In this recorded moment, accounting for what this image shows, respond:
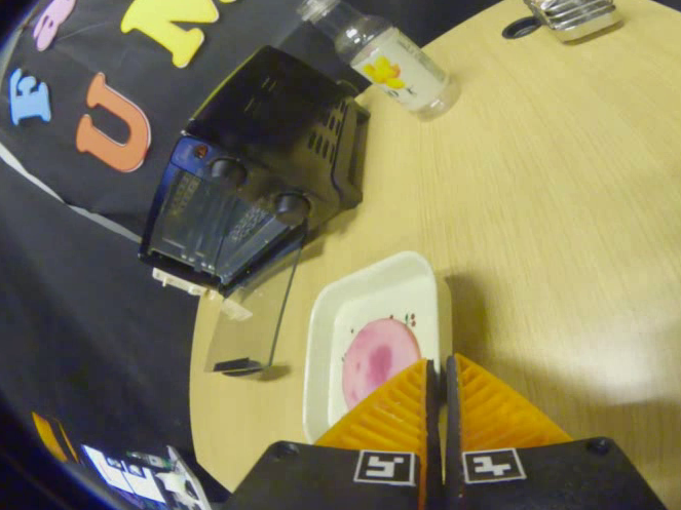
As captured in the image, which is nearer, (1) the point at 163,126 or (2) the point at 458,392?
(2) the point at 458,392

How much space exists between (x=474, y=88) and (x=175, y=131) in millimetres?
777

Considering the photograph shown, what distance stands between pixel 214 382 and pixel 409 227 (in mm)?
552

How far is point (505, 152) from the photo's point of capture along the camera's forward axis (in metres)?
0.222

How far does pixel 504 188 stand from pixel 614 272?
11.0cm

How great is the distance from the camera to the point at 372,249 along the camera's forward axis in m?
0.311

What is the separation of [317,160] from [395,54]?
14.8cm

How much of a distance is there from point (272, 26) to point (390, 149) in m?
0.473

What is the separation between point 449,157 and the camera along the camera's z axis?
10.81 inches

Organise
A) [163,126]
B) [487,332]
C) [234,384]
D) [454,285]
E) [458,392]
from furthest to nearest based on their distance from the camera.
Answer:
[163,126], [234,384], [454,285], [487,332], [458,392]

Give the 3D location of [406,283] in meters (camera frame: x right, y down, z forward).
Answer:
(0.040, 0.020, 0.201)

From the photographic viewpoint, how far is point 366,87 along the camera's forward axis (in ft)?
2.022

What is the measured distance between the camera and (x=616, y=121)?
147 mm

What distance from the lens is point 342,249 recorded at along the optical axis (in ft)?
1.166

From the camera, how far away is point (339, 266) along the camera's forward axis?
1.136 feet

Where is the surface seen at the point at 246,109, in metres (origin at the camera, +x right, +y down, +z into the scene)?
(-0.108, -0.163, 0.304)

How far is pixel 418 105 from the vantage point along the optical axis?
11.91 inches

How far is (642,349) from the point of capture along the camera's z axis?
10.1 centimetres

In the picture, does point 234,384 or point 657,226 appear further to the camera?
point 234,384

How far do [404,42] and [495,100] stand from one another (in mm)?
111

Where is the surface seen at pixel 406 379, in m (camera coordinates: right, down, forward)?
(0.024, 0.059, 0.127)

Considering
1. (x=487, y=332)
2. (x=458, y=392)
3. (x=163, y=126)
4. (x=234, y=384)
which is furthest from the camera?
(x=163, y=126)
